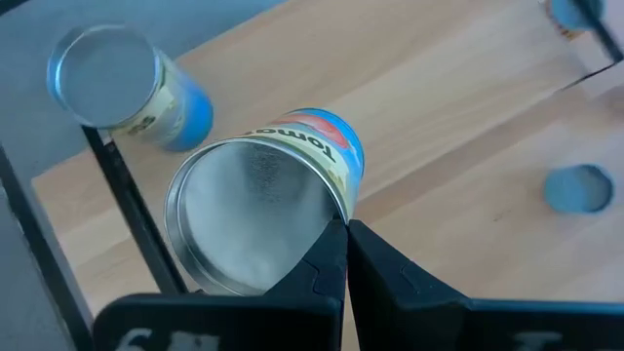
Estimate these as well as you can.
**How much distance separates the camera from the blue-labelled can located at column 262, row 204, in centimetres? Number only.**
13.0

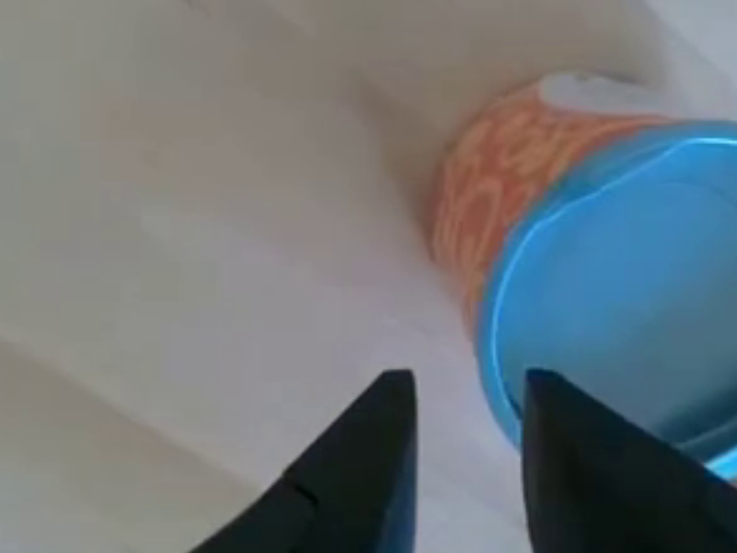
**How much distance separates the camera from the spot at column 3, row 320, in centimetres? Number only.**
17.7

